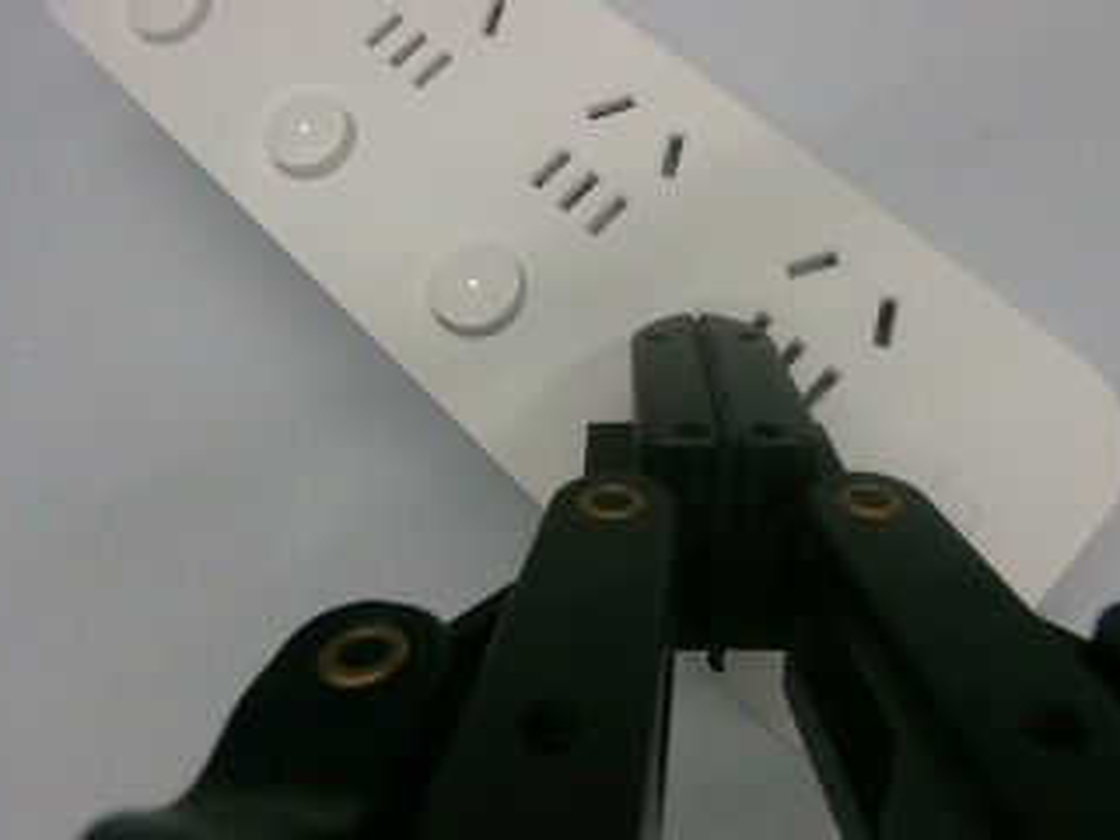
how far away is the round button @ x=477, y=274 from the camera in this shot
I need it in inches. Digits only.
5
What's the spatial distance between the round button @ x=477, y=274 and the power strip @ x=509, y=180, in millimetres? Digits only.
18
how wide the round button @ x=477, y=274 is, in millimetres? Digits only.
15
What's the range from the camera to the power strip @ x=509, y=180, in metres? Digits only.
0.13
